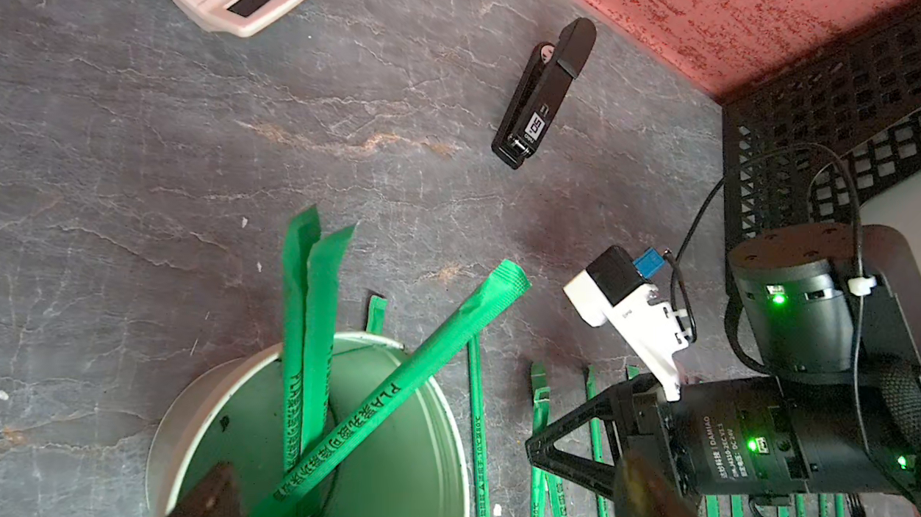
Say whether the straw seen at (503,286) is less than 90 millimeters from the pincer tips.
yes
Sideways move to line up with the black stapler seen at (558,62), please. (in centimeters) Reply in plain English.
The side offset from the fingertips to the black stapler seen at (558,62) works out to 11.9 centimeters to the right.
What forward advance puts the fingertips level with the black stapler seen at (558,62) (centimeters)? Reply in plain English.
Depth-wise, along the approach, the black stapler seen at (558,62) lies in front of the fingers by 39.4 centimeters.
